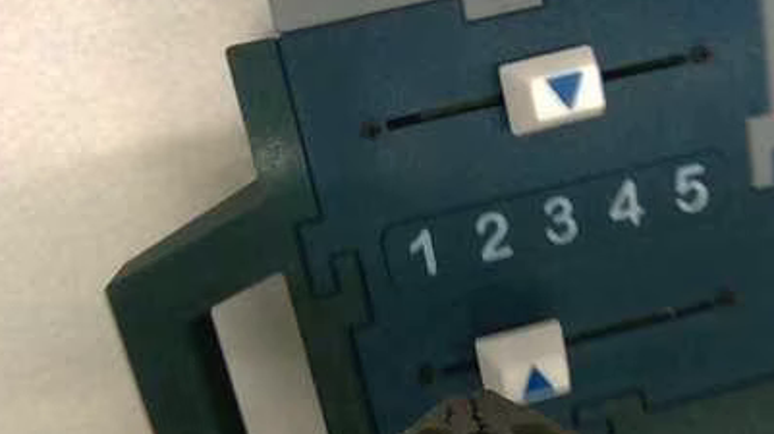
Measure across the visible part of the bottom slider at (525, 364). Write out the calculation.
Real size: about 1.9 cm
Edge pixels: (479, 376), (565, 355)
Size in the image = sqrt((565 - 479)^2 + (376 - 355)^2) = 89 px
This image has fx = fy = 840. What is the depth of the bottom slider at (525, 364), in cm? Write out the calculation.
Distance from the camera = focal length * real size / size in the image = 840 * 1.9 / 89 = 17.9 cm
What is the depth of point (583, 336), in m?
0.19
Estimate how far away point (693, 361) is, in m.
0.19
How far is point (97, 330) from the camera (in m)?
0.26
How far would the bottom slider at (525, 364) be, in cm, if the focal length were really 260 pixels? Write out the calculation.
Distance from the camera = focal length * real size / size in the image = 260 * 1.9 / 89 = 5.6 cm
